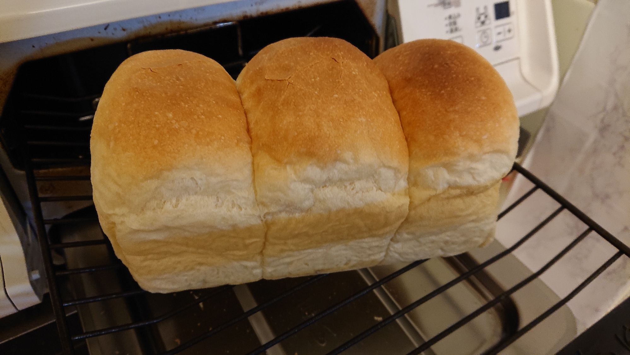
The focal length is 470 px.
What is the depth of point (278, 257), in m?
0.288
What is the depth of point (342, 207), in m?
0.264
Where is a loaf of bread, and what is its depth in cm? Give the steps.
Pixel: (177, 173)
Endpoints: (150, 51), (200, 286)
Apparent size = √((200 - 150)² + (286 - 51)²) = 240 px
Actual size ≈ 12.5 cm
Depth = focal length × actual size / apparent size = 470 × 12.5 / 240 = 24.5 cm
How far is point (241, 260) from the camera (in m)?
0.284
